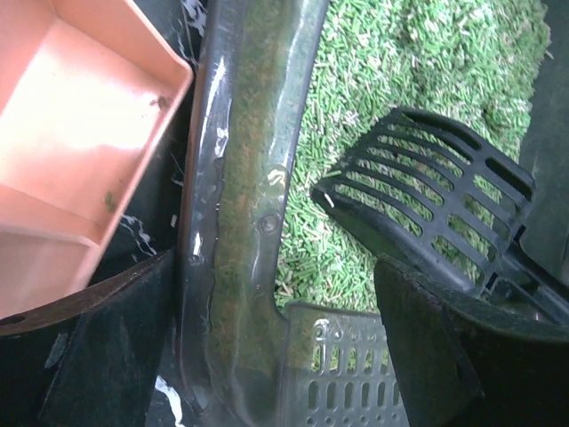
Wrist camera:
[request] What depth does the camera see the surface at (322, 230) at?
[reply] approximately 19.7 cm
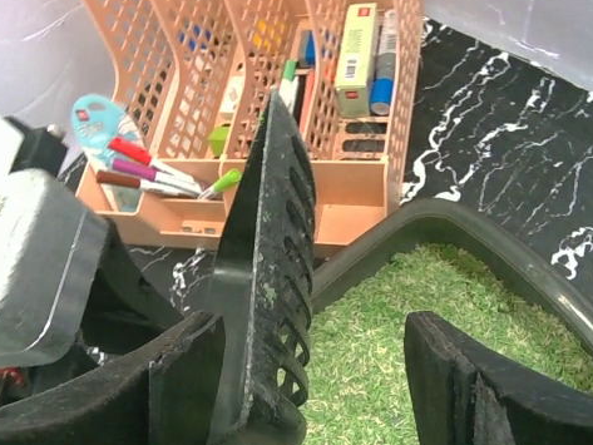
[request] What depth does the camera see the surface at (337, 87) at?
[reply] approximately 52.2 cm
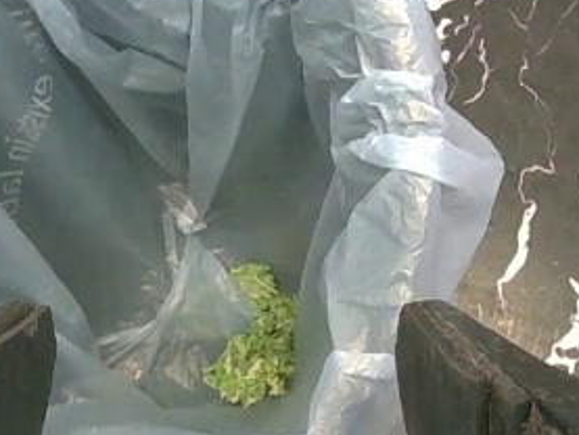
[request] What depth does the camera see the surface at (552, 199) at?
[reply] approximately 46.2 cm
